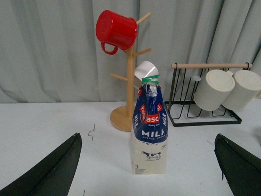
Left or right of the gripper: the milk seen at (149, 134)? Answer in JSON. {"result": "right"}
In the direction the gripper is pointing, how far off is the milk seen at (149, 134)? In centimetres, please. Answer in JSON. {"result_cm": 13.5}
